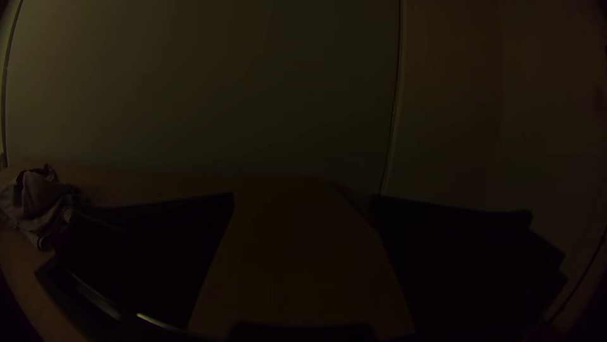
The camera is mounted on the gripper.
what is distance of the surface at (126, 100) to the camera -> The surface at (126, 100) sits about 44.3 cm away.
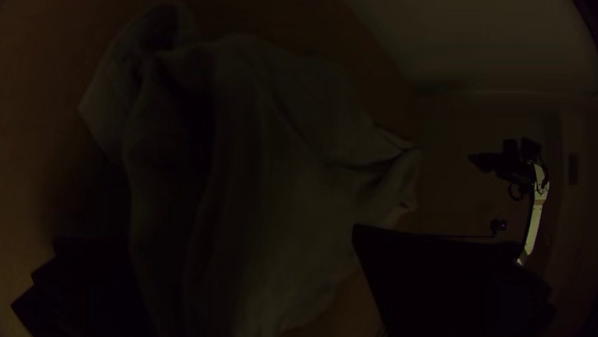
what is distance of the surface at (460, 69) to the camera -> The surface at (460, 69) sits about 57.5 cm away.
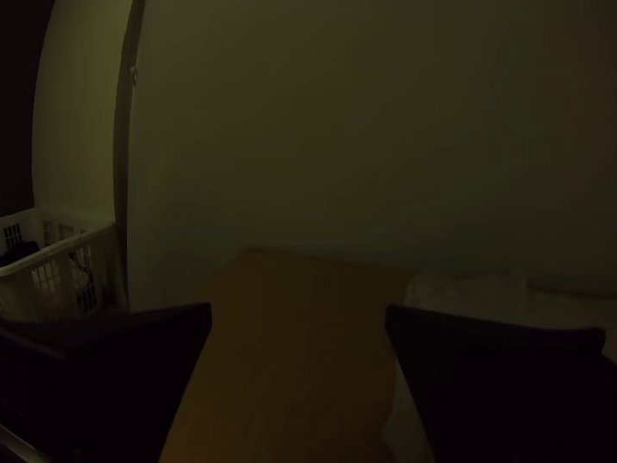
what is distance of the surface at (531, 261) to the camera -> The surface at (531, 261) sits about 52.6 cm away.
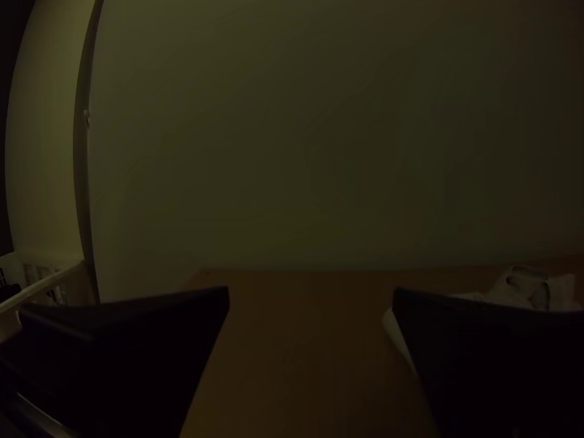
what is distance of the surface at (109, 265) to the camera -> The surface at (109, 265) sits about 65.9 cm away.
